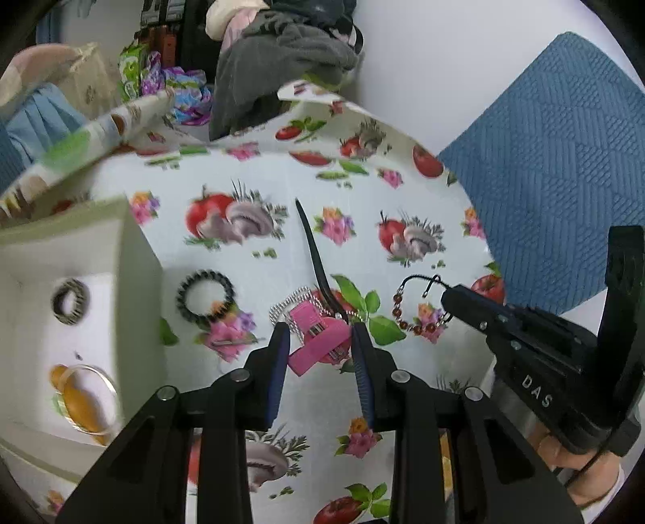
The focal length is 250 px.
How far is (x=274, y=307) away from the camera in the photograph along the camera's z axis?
234 mm

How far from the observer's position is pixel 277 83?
1.569ft

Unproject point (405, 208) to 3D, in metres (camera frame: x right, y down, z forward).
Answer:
(0.137, -0.093, 0.374)

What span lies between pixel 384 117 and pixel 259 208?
1.930 feet

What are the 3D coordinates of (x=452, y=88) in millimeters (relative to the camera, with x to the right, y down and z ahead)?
(305, -408, 396)

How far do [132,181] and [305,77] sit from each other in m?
0.473

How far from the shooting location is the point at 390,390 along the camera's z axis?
74mm

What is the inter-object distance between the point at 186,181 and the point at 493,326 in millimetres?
334

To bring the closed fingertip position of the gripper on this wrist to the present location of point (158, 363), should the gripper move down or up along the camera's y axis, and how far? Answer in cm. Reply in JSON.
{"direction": "down", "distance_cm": 4.3}

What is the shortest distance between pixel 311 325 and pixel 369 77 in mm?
870

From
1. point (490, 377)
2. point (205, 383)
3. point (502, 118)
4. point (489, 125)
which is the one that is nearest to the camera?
point (205, 383)

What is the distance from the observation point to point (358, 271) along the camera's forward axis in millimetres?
291

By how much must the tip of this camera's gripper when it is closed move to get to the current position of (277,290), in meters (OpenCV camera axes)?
(-0.041, -0.011, 0.113)

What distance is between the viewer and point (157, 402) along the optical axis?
0.192ft

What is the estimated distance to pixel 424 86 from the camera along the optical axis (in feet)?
1.540

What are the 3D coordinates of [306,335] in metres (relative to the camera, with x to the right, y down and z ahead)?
(-0.006, 0.034, 0.119)

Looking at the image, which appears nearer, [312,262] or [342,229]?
[312,262]

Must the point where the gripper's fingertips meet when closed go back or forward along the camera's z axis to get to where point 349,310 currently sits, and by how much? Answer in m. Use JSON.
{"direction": "forward", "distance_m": 0.133}

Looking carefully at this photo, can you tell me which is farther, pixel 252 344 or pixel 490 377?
pixel 490 377

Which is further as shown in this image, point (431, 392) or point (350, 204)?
point (350, 204)

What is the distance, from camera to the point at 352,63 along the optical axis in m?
0.497

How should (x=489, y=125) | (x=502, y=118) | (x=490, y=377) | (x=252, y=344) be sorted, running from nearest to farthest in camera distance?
1. (x=252, y=344)
2. (x=490, y=377)
3. (x=502, y=118)
4. (x=489, y=125)

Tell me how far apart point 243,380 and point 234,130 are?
849 mm

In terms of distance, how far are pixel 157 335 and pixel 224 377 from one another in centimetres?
14.3

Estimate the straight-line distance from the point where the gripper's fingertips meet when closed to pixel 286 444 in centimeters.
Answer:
13.7

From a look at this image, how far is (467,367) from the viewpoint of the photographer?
0.858 ft

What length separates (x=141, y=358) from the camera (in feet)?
0.400
